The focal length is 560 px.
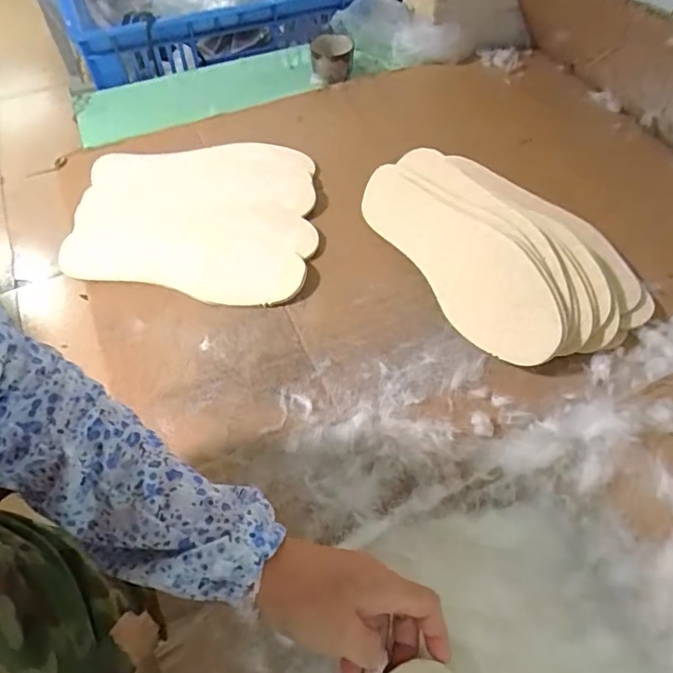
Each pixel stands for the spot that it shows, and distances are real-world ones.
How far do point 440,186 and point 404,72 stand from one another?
14.42 inches

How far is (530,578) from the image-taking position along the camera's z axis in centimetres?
38.8

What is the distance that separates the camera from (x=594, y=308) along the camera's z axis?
0.526 metres

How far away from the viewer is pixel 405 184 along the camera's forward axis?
24.03 inches

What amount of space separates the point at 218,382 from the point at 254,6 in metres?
0.659

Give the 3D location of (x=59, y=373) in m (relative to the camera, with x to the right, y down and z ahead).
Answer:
(-0.160, 0.021, 0.322)

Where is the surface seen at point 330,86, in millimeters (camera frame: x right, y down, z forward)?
(-9, -364, 811)

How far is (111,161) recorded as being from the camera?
706mm

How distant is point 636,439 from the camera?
0.409 meters

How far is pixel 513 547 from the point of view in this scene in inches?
15.70

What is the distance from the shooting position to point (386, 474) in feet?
1.553

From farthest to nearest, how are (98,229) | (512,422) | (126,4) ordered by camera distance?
(126,4)
(98,229)
(512,422)

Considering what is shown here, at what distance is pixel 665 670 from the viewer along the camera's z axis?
352 millimetres

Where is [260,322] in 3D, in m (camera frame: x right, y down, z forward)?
(-0.078, -0.015, 0.575)

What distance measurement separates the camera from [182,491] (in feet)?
1.021

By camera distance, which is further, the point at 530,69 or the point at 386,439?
the point at 530,69

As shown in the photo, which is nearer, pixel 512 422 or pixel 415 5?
pixel 512 422

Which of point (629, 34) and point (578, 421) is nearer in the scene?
point (578, 421)

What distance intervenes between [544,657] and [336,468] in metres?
0.202

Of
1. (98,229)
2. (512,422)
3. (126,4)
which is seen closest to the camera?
(512,422)

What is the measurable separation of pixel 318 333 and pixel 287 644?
287 millimetres

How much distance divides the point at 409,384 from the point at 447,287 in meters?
0.115

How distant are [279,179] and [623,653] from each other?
575 mm
